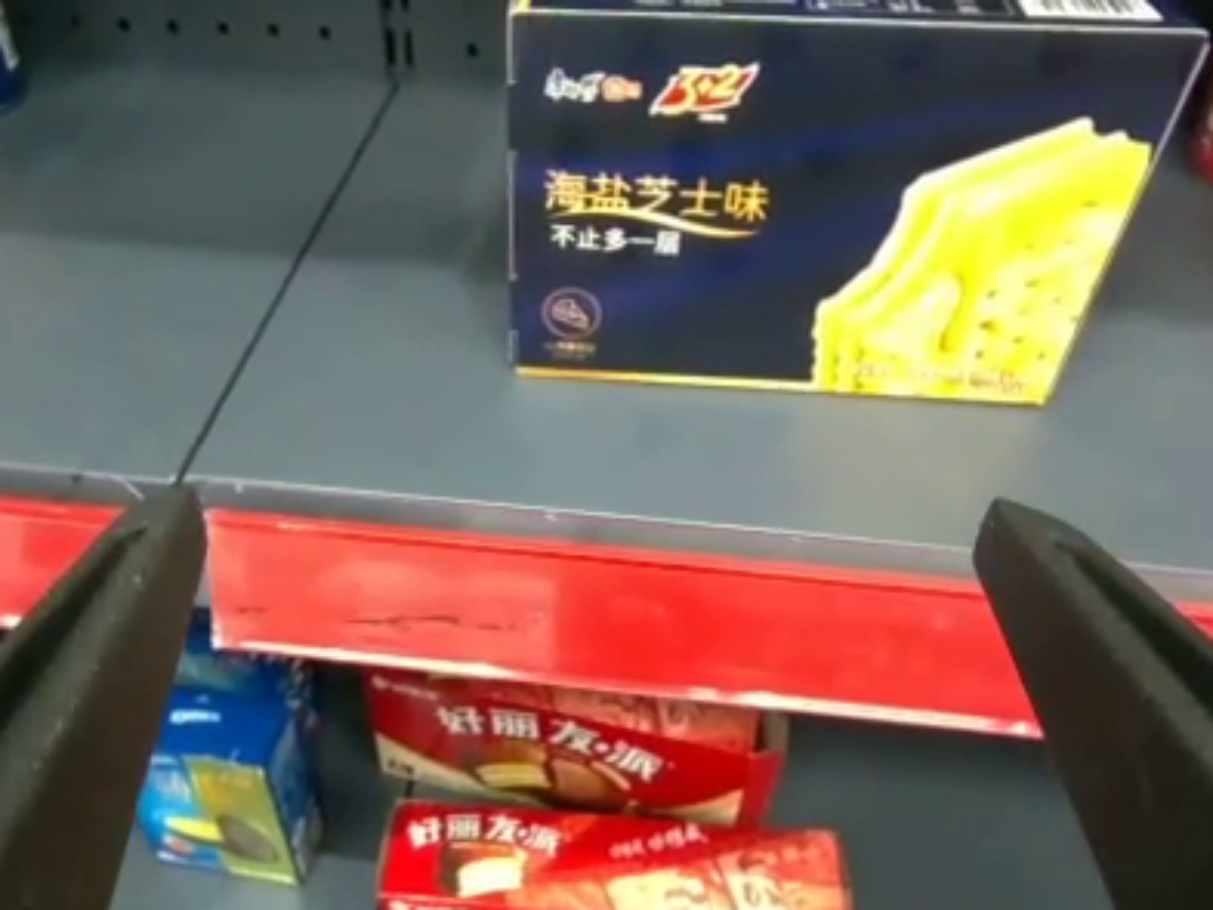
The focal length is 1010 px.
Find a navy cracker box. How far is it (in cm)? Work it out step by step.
Position in the image: (822, 202)
Opposite edges: (507, 203), (1137, 203)
Size in the image = 1137 - 507 = 630 px
True size ~ 15.6 cm
Distance from the camera = focal length * true size / size in the image = 1010 * 15.6 / 630 = 25.0 cm
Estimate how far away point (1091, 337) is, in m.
0.318
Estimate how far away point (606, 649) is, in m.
0.263
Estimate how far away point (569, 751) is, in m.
0.584
